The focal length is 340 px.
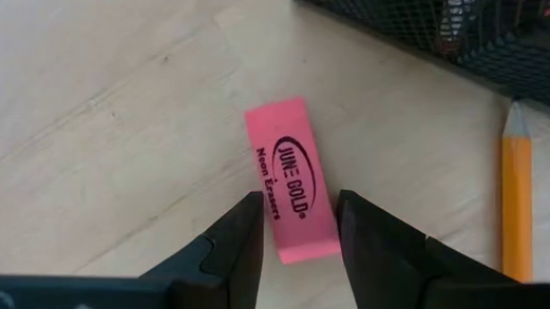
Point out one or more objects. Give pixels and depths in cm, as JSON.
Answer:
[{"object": "pink eraser", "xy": [282, 165], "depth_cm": 10.6}, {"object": "orange pencil", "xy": [516, 201], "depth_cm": 10.8}]

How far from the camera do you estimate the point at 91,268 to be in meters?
0.119

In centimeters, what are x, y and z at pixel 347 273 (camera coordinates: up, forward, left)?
(-3.3, 9.7, -2.0)

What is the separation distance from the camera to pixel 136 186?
11.7 centimetres

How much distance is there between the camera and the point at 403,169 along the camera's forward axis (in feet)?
0.372

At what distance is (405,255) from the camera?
6.6cm

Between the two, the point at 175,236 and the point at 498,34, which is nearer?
the point at 498,34

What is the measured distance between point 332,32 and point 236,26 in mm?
31

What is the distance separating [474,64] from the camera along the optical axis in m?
0.102

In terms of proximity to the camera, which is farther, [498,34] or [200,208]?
[200,208]

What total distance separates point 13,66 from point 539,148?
0.180m

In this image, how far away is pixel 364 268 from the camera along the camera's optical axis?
8.4 cm

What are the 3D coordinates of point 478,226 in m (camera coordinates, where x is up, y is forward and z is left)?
(-0.023, 0.113, -0.066)

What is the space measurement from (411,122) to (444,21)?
33mm

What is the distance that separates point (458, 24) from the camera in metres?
0.089

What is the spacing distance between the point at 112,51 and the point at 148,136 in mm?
32

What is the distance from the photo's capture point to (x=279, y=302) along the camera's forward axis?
0.117m

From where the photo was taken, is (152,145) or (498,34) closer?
(498,34)
